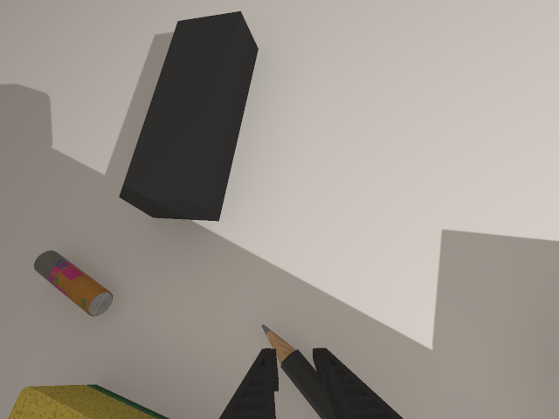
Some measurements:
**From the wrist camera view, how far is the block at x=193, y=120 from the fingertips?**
roughly 121 mm

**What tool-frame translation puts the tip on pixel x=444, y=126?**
right 74 mm; up 94 mm; forward 35 mm

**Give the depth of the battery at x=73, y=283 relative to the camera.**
roughly 195 mm

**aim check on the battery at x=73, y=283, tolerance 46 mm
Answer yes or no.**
no

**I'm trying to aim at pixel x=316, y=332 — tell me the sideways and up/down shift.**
right 11 mm; up 2 mm

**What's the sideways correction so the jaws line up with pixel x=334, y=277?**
right 20 mm

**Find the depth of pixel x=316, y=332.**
roughly 163 mm

